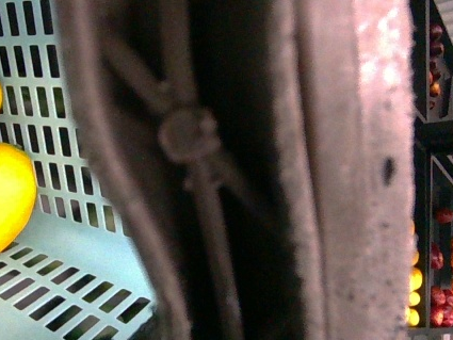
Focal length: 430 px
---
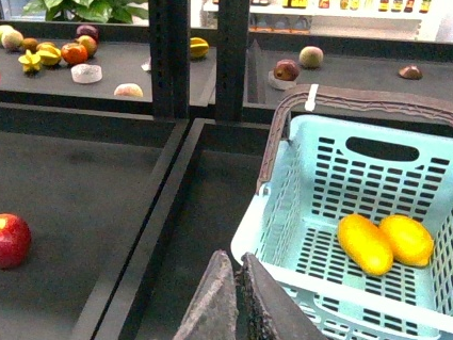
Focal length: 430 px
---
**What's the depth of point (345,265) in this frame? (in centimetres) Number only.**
66.1

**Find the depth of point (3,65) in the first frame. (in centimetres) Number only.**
27.2

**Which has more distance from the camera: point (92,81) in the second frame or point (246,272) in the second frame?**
point (92,81) in the second frame

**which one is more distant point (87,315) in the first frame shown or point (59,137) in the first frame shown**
point (59,137) in the first frame shown

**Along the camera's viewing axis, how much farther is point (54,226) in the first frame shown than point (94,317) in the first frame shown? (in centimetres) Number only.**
4.8

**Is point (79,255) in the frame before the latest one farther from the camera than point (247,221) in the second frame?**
nope

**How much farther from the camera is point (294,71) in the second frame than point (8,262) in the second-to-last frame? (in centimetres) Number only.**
109.4

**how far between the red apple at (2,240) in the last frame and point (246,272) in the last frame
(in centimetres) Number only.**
60.6

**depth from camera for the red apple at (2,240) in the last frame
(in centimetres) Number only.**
59.6

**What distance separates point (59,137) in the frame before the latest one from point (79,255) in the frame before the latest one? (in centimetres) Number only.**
8.1

